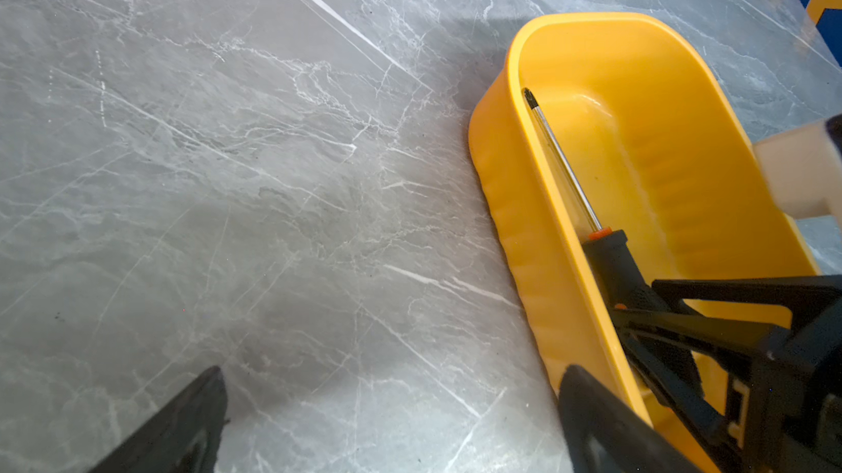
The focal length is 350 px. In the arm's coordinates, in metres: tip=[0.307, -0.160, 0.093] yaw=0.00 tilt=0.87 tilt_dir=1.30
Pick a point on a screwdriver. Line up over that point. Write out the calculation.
Screwdriver: at (624, 290)
Where the gripper would land: (344, 365)
Gap right in the picture ≈ 0.168 m
Gap up in the picture ≈ 0.036 m
Picture right, in the arm's axes = (cos(yaw), sin(yaw)) = (cos(0.00), sin(0.00)) = (1.000, 0.000)
Picture up, in the arm's axes = (-sin(yaw), cos(yaw)) = (0.000, 1.000)
Move = gap right × picture right + gap up × picture up = 0.168 × (1.000, 0.000) + 0.036 × (0.000, 1.000) = (0.168, 0.036) m
New position = tip + move = (0.307, -0.160) + (0.168, 0.036) = (0.475, -0.124) m
Distance to move = √(0.168² + 0.036²) = 0.172 m
Already lined up (within 0.02 m)? 0.172 ≥ 0.02, so no
